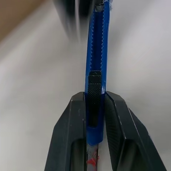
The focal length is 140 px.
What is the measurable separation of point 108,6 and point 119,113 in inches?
3.25

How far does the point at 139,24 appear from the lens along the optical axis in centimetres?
11.9

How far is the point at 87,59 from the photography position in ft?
0.319

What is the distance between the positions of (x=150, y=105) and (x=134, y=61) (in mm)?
36

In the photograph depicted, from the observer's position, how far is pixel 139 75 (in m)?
0.104

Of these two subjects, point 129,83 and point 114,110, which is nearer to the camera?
point 114,110

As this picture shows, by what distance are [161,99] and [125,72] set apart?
0.032 m

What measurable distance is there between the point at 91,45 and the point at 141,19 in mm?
56

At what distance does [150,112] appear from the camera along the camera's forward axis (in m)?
0.093

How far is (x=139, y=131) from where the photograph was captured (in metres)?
0.061

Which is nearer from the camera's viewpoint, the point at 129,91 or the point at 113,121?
the point at 113,121

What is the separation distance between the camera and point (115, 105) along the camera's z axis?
7.2cm

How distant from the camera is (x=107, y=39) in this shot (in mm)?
100

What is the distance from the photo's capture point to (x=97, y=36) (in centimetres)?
10.1

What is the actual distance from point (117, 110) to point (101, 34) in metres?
0.059

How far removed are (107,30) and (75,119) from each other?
0.070m

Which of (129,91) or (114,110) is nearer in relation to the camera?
(114,110)

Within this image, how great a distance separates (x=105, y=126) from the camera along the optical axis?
93 millimetres

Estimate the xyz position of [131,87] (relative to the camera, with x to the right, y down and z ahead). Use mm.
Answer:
(33, 1, 101)

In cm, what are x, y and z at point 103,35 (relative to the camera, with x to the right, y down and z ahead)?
(1.3, -3.6, 10.1)

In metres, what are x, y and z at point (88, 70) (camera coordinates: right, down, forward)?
(0.002, -0.010, 0.095)
